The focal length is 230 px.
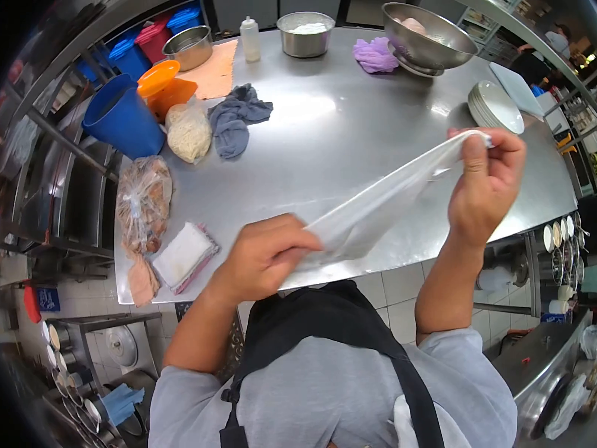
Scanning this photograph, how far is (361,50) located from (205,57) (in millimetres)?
592

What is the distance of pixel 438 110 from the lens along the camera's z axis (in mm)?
632

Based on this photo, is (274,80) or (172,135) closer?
(172,135)

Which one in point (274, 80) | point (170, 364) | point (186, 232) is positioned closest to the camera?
point (170, 364)

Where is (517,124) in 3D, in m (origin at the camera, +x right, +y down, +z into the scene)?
(0.789, -0.384, 0.488)

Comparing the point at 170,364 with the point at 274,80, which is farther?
the point at 274,80

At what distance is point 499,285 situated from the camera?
2.927ft

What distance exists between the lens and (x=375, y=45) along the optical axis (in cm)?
66.7

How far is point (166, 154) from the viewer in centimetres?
60.8

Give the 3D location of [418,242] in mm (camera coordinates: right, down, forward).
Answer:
(307, 48, 530)

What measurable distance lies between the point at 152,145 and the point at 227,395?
64.5 centimetres

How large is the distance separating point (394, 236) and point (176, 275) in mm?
538

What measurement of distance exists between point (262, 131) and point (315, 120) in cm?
15.6

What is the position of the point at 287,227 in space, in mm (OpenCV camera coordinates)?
(-11, 3, 228)

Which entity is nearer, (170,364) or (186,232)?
(170,364)

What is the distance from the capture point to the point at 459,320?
252 millimetres

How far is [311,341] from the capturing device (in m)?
0.293

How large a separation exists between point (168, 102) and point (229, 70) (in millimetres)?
251

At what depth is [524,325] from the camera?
4.075 ft

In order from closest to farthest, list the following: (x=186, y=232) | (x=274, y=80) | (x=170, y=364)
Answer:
(x=170, y=364), (x=186, y=232), (x=274, y=80)

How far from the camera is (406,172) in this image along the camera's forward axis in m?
0.179

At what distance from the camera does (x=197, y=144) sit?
551mm

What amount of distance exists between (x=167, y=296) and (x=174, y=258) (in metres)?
0.110
